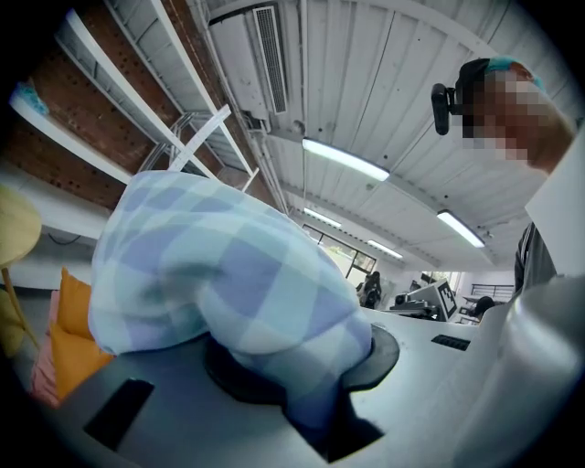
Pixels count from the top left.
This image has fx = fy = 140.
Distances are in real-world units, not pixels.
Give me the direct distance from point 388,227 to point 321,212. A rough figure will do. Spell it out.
seven feet

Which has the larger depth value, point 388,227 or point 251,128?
point 388,227

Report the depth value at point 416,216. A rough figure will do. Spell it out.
eight feet

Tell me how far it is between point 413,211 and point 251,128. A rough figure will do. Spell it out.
eleven feet

